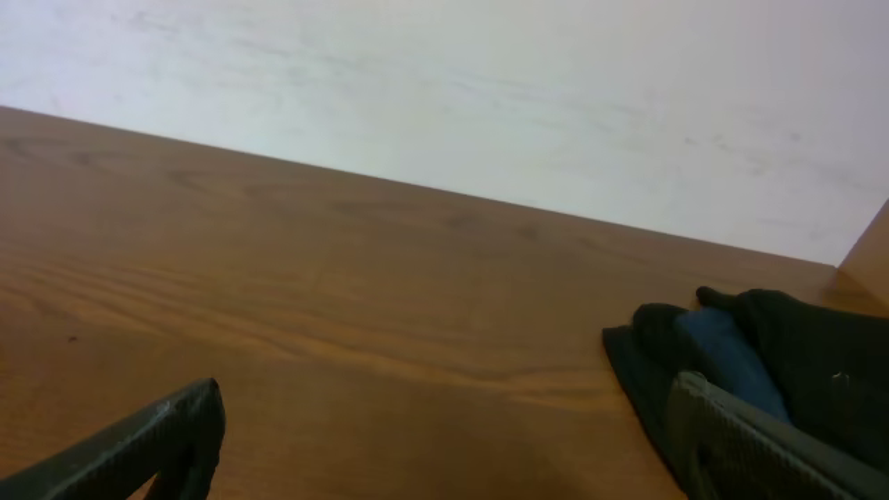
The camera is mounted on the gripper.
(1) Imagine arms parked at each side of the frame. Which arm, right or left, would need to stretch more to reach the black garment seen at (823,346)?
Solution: Left.
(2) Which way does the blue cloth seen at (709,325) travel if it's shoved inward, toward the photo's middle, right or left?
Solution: Left.
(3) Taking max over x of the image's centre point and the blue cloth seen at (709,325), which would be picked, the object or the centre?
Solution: The object.
